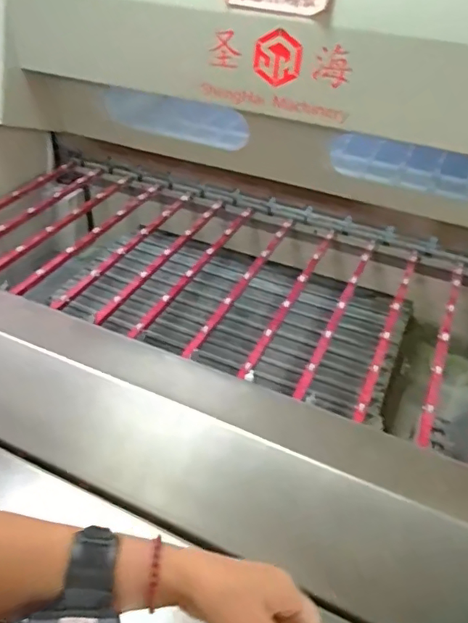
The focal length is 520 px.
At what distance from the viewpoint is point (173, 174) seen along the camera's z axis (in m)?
1.354

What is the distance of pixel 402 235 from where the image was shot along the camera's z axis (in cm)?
122.1

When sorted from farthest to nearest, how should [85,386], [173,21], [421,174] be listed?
[421,174] → [173,21] → [85,386]

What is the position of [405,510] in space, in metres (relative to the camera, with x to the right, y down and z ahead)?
(0.205, 0.240, 0.632)

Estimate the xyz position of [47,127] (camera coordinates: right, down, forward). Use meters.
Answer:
(-0.483, -0.475, 1.322)

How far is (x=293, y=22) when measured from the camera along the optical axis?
3.097 ft

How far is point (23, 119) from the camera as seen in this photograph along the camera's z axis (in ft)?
4.187

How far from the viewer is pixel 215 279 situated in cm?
134.7

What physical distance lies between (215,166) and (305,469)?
34.24 inches

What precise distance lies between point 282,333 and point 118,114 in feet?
3.030

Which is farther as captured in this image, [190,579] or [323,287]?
[323,287]

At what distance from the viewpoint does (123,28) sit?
44.23 inches

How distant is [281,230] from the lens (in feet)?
4.148

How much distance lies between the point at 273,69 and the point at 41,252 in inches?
24.60

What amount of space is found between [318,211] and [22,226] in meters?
0.710

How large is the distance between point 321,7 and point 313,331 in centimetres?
64.0

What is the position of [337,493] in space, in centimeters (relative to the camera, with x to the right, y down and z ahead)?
(12.9, 22.8, 65.3)

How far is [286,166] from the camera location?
1.244m

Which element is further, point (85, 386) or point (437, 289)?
point (437, 289)

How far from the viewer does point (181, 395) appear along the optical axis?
2.373 ft

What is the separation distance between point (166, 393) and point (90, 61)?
2.817ft

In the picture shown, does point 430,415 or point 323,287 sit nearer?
point 430,415

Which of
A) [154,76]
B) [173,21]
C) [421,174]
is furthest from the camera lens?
[421,174]
